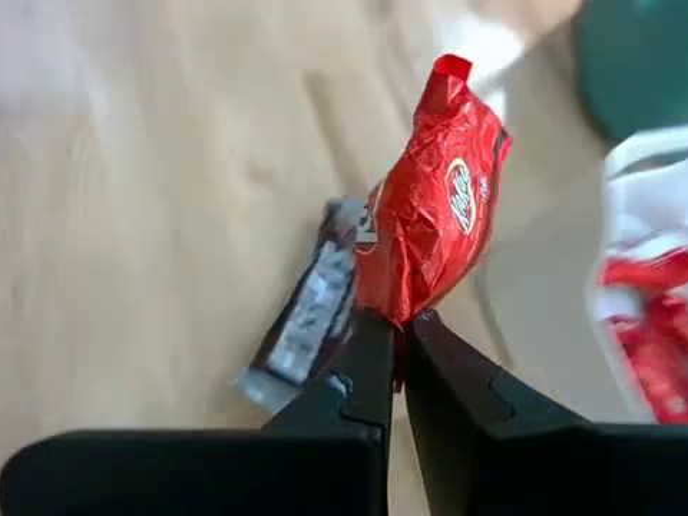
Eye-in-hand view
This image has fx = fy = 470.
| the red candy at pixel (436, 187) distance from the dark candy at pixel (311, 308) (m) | 0.074 |
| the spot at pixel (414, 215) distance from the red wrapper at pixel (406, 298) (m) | 0.019 |
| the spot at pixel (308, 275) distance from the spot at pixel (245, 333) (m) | 0.030 |
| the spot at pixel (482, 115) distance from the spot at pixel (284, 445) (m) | 0.111 |
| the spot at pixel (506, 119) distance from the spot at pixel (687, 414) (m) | 0.162 |
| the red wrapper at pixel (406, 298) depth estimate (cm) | 9.9 |
